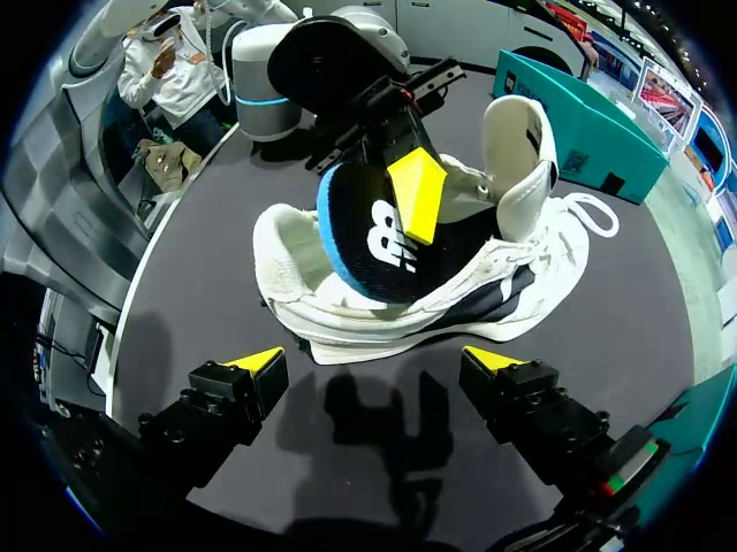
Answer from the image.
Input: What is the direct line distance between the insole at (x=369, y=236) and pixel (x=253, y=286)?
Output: 0.185 m
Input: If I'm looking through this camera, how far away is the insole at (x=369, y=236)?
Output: 0.088 m
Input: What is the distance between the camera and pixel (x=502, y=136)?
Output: 0.104 m
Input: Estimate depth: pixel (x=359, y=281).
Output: 0.082 m
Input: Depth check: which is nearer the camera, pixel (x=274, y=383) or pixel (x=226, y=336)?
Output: Pixel (x=274, y=383)
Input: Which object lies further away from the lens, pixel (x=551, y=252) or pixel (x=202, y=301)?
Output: Pixel (x=202, y=301)
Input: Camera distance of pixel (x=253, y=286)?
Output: 0.226 m
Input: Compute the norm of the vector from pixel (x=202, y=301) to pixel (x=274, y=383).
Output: 0.194 m
